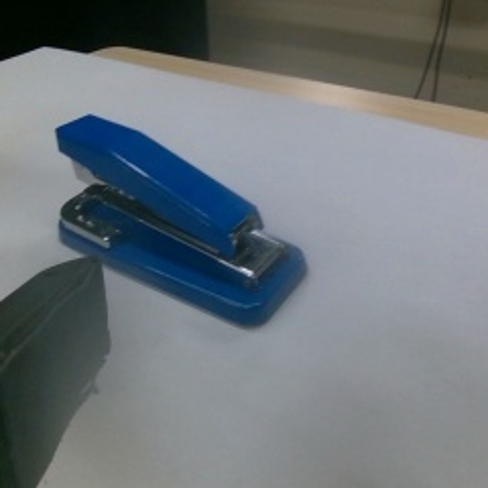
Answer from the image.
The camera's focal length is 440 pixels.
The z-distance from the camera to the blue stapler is 20.6 cm.
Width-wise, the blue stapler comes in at 5.8 cm.
